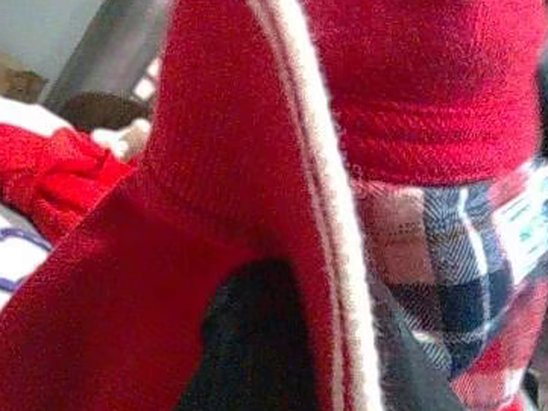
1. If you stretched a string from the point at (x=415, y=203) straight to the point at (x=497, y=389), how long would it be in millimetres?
Approximately 79 millimetres
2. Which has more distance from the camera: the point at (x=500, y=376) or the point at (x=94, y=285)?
The point at (x=500, y=376)
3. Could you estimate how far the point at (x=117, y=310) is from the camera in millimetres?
Approximately 107 millimetres
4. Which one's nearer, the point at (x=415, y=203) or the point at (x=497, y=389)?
The point at (x=415, y=203)
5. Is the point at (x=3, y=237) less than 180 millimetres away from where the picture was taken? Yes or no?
No
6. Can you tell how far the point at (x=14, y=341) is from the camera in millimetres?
Approximately 110 millimetres
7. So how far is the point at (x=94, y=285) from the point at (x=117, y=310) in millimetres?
Approximately 6 millimetres
